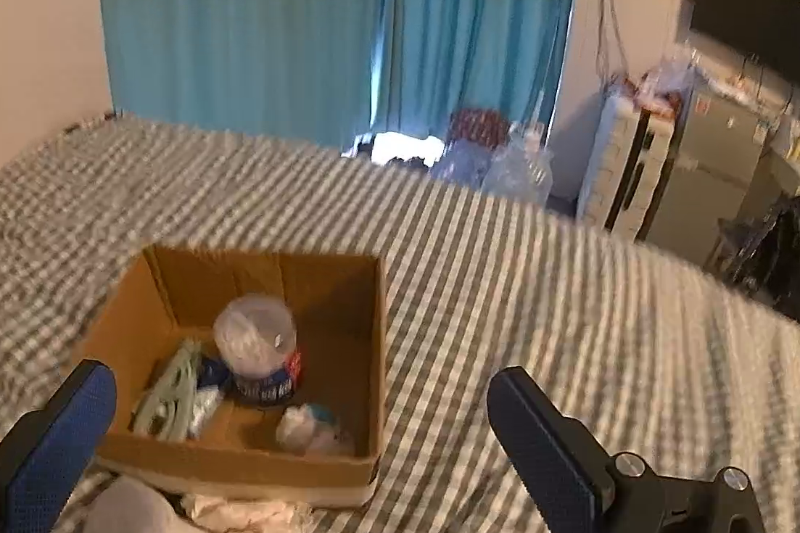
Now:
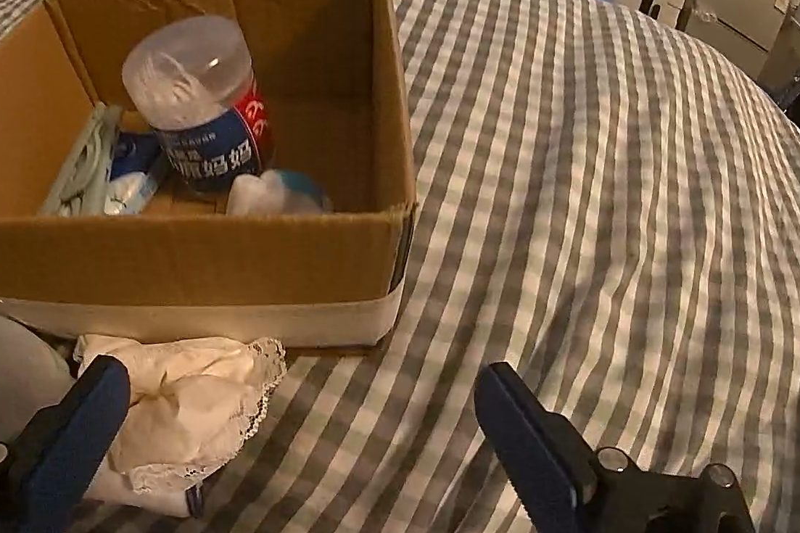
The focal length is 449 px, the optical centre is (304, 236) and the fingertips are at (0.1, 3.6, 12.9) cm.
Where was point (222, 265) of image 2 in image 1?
[277, 469]
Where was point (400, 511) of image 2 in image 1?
out of view
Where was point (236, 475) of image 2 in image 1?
out of view
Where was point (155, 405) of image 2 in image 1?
out of view
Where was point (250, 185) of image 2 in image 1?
[294, 416]
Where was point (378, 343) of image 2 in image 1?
[363, 505]
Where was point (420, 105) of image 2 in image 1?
[403, 345]
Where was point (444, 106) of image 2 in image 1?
[420, 345]
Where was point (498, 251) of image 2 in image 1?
[443, 450]
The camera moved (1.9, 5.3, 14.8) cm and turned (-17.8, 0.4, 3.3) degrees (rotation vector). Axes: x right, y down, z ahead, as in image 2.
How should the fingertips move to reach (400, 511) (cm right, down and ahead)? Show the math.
In image 1: out of view, so can't triangulate
Estimated depth ≈ 14.6 cm
Right of the camera ≈ 3.7 cm
Down from the camera ≈ 10.6 cm
From the fingertips = (right, down, depth) - fingertips = (3.7, 10.6, 14.6) - (0.1, 3.6, 12.9) = (3.6, 7.0, 1.7) cm
Between the fingers? no
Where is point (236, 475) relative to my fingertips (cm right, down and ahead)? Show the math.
In image 1: out of view, so can't triangulate
Estimated depth ≈ 17.1 cm
Right of the camera ≈ -2.9 cm
Down from the camera ≈ 10.2 cm
From the fingertips = (right, down, depth) - fingertips = (-2.9, 10.2, 17.1) - (0.1, 3.6, 12.9) = (-3.0, 6.6, 4.2) cm
Between the fingers? no
